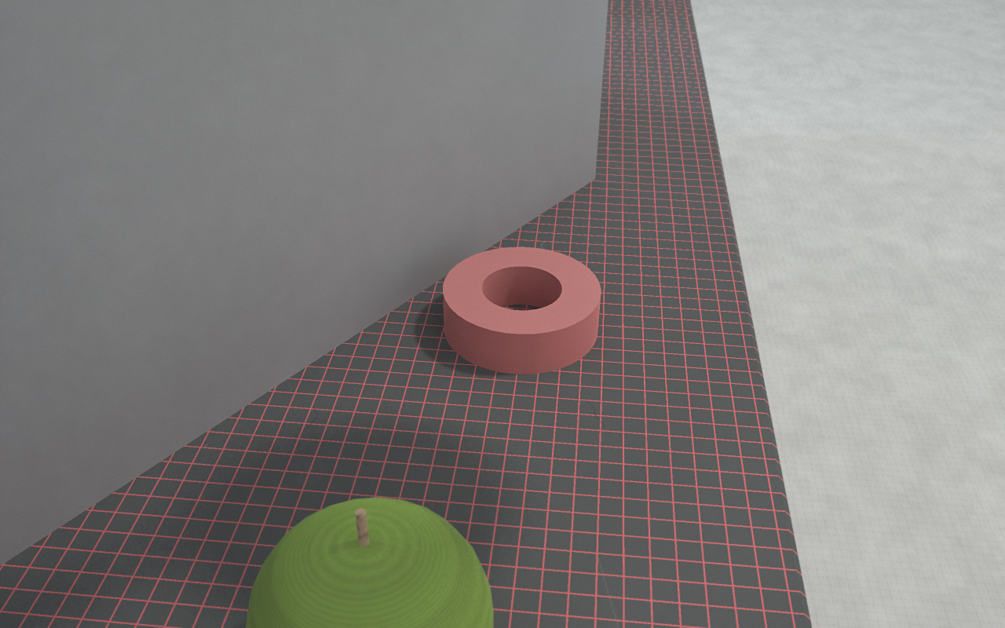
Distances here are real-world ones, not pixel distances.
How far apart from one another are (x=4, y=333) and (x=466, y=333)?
0.528 feet

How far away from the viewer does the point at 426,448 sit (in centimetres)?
33.4

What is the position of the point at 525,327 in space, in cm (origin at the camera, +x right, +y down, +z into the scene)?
(0.9, 0.5, 36.1)

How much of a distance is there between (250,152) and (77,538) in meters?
0.132

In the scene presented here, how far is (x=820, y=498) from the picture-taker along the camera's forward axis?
1.233 meters

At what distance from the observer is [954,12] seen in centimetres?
288.7

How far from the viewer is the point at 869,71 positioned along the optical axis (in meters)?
2.474

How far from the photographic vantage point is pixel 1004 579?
1130 millimetres

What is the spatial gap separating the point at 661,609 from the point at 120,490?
17.8 cm

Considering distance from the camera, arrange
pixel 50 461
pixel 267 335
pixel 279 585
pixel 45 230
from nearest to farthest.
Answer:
1. pixel 279 585
2. pixel 45 230
3. pixel 50 461
4. pixel 267 335

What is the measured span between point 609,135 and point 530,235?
0.404 ft

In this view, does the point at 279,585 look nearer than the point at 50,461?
Yes

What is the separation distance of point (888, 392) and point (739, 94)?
1131 mm

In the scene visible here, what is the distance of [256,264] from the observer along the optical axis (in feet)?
1.084

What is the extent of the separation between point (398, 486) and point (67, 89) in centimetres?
15.6

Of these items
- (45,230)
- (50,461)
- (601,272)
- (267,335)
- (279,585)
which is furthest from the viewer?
(601,272)

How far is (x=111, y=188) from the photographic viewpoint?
27.4 cm

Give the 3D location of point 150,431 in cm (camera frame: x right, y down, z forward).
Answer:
(-11.7, 3.9, 31.9)

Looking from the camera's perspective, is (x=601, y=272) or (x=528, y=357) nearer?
(x=528, y=357)

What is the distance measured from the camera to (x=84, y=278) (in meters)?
0.278

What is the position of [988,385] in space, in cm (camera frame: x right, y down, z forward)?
(71.9, 10.5, 142.8)

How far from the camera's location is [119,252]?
284mm
